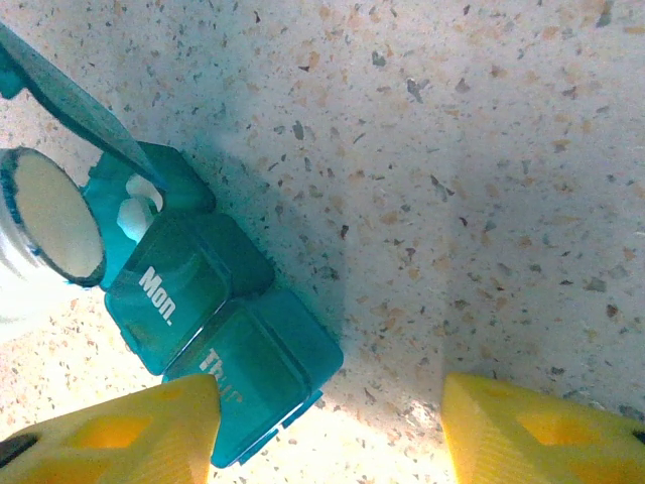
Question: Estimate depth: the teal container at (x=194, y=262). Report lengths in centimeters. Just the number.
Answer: 9.7

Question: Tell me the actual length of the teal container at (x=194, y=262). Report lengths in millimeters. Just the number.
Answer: 42

